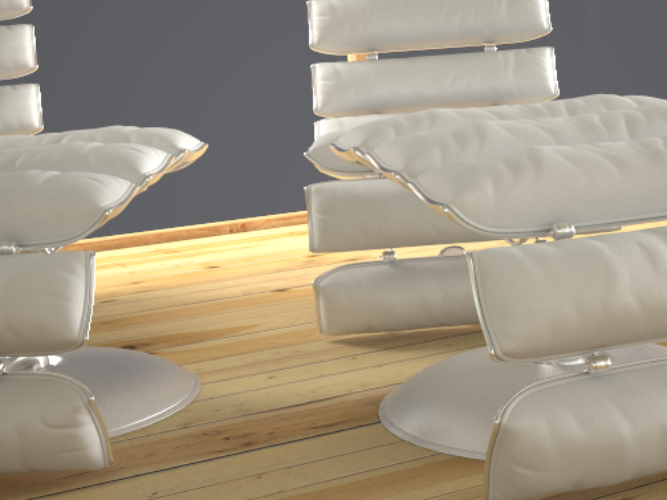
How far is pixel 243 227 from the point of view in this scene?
3779mm

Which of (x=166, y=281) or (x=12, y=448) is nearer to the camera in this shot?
(x=12, y=448)

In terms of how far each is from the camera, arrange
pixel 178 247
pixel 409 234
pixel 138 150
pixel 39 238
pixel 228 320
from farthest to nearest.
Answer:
pixel 178 247 > pixel 228 320 > pixel 409 234 > pixel 138 150 > pixel 39 238

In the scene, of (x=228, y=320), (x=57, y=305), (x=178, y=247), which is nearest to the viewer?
(x=57, y=305)

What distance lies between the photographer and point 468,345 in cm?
210

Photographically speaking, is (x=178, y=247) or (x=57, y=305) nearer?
(x=57, y=305)

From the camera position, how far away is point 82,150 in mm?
1767

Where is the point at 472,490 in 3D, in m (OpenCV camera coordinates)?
(0.17, 0.28, 1.42)

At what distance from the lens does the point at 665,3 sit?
4.37m

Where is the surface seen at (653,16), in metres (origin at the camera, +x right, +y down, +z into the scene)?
(1.21, -0.88, 4.35)

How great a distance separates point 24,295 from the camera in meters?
1.49

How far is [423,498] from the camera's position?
1406mm

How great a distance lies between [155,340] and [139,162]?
680 mm

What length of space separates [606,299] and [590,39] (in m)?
3.16

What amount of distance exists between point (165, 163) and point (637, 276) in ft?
2.61

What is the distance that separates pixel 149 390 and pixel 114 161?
1.21 feet

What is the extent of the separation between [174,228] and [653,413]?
8.38ft

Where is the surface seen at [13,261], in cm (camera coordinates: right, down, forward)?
(-41, 1, 152)

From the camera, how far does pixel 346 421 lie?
1726mm

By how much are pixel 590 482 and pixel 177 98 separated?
2575mm

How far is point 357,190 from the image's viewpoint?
210 cm

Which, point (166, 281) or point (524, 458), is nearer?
point (524, 458)

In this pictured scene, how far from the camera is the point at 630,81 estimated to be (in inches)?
171
